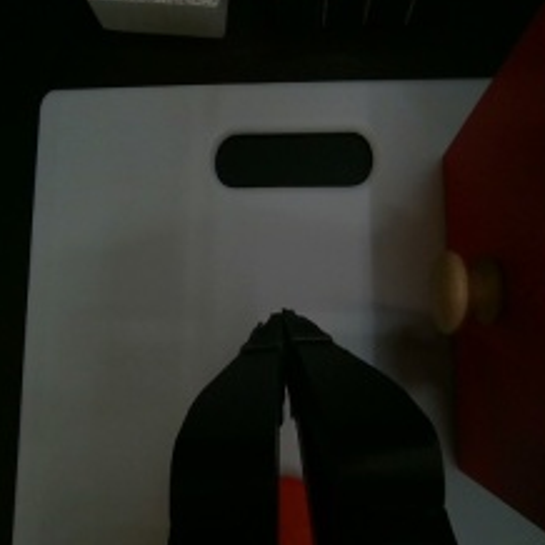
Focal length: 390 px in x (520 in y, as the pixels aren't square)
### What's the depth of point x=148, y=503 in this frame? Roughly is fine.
18 centimetres.

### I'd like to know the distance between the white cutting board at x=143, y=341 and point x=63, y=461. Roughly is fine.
6 centimetres.

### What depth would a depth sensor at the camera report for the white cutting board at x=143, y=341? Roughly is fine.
19 centimetres.

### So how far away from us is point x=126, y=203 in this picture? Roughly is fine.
20 centimetres.

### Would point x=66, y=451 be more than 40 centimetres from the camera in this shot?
No.

